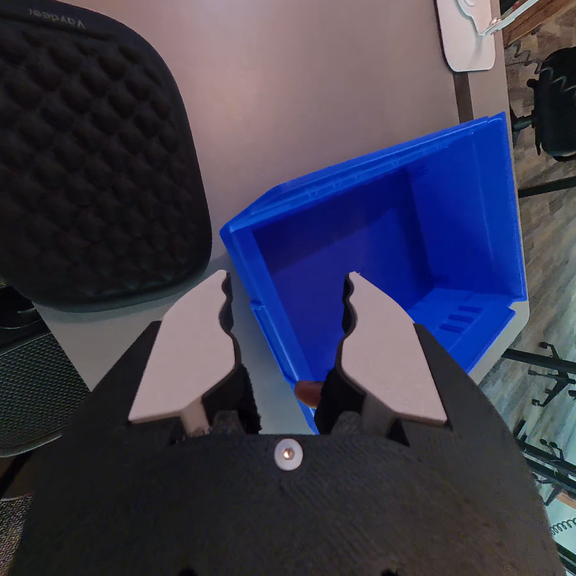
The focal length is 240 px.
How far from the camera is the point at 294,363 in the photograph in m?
0.185

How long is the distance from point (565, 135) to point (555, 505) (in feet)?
13.474

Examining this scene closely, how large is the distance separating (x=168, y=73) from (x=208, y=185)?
76mm

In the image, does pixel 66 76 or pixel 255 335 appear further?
pixel 255 335

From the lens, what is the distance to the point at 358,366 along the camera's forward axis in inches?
2.91

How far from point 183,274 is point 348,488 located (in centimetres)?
16.9

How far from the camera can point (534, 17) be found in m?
1.650

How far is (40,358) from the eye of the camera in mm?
215

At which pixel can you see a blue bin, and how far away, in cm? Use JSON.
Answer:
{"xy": [405, 236], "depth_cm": 33.1}

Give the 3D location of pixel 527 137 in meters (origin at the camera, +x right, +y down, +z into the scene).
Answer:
(2.161, -1.355, 2.177)

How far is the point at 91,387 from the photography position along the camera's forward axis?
0.169 m

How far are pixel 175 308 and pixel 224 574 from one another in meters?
0.078

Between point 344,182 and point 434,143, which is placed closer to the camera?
point 344,182

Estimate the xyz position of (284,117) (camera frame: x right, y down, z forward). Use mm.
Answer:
(-3, -166, 234)

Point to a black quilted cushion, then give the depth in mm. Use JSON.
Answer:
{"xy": [87, 162], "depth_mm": 150}

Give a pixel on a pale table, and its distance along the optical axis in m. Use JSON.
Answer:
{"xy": [296, 93], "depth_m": 0.240}

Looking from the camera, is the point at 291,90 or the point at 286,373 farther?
the point at 291,90

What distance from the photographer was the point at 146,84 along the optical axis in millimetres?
163

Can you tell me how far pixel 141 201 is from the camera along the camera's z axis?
16.5 cm

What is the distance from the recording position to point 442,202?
315 millimetres
